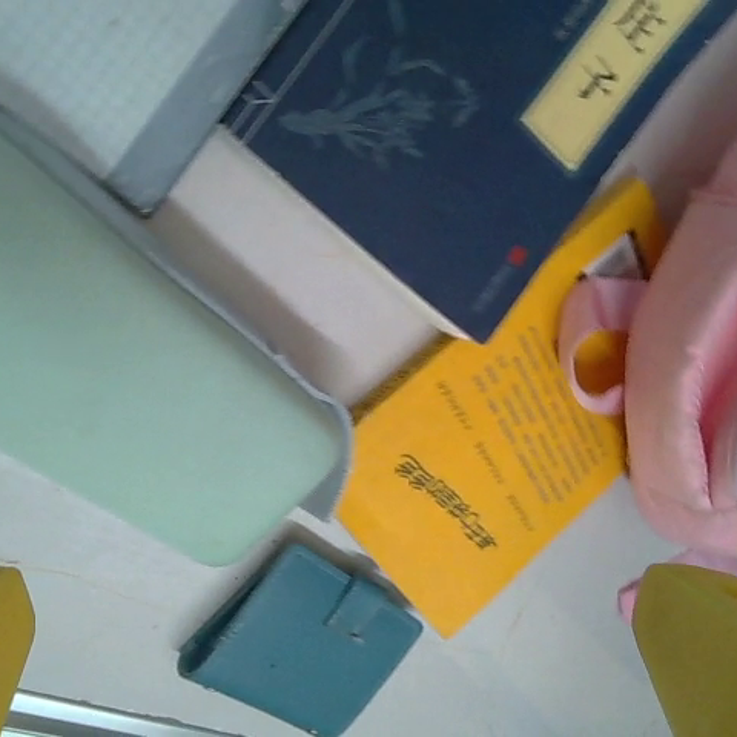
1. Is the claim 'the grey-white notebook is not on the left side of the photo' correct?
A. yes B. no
B
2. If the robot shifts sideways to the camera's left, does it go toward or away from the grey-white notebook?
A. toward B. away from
A
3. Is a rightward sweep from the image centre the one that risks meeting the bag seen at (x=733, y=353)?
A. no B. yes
B
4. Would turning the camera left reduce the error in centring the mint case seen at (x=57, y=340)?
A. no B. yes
B
